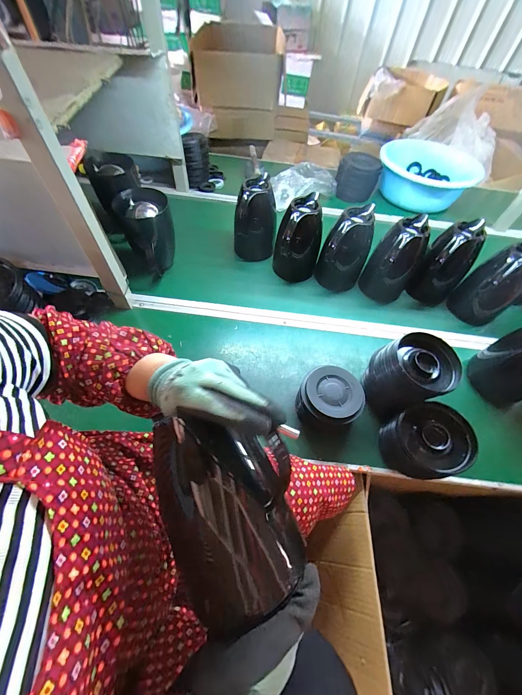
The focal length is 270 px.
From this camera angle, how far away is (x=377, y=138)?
6.920ft

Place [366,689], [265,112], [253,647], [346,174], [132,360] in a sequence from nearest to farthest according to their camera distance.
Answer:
[253,647] < [132,360] < [366,689] < [346,174] < [265,112]

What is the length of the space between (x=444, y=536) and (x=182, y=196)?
4.368 ft

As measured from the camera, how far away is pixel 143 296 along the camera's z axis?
0.719 m

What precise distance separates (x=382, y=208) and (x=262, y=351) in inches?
35.33

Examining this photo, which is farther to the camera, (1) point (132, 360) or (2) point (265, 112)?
(2) point (265, 112)

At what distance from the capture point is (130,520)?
0.317 m

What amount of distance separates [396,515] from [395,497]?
0.044 meters

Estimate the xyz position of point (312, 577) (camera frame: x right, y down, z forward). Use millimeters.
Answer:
(49, 222, 260)

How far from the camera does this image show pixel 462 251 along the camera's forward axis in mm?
665

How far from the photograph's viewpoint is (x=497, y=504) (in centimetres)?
65.3

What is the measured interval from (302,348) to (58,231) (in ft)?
1.914

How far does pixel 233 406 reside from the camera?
234 millimetres

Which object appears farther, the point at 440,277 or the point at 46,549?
the point at 440,277

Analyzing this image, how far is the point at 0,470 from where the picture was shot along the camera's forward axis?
0.640ft

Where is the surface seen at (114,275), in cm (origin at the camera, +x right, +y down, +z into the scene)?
(-33.3, -16.4, 61.4)

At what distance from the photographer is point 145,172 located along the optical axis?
101.8cm

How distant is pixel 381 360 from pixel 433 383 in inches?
3.87

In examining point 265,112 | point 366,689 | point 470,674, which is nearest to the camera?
point 366,689

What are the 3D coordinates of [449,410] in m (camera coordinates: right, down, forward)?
(0.348, 0.116, 0.497)

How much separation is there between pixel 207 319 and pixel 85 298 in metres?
0.315

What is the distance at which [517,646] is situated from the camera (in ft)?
1.829
